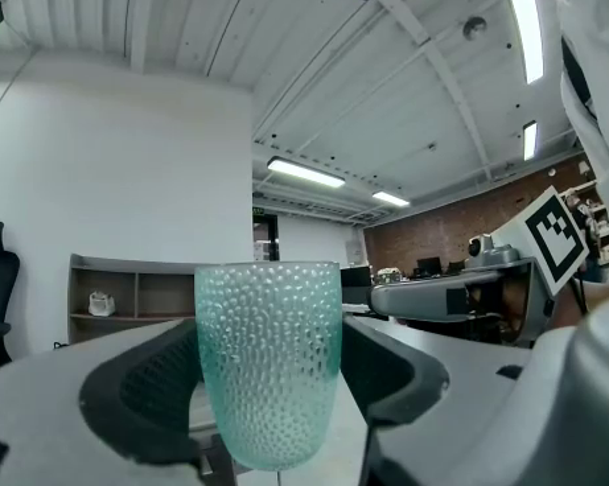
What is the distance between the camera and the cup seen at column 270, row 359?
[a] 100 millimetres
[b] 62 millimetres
[b] 62 millimetres
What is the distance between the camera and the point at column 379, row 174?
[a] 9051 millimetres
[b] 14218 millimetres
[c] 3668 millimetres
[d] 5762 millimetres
[c] 3668 millimetres
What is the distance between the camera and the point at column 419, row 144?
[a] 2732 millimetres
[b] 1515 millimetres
[a] 2732 millimetres
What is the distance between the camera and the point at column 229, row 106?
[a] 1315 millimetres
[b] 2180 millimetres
[a] 1315 millimetres
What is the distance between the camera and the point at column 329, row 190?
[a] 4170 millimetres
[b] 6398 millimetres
[a] 4170 millimetres
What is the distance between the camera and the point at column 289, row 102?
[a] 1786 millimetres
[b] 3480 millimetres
[a] 1786 millimetres
